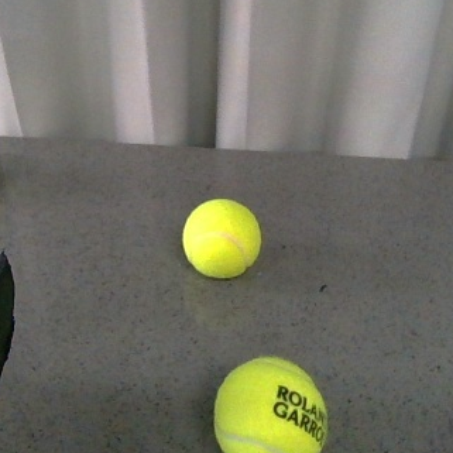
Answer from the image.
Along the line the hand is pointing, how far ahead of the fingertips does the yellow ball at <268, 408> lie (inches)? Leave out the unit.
5.0
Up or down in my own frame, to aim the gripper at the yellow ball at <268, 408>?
down
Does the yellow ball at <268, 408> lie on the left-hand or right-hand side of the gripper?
right
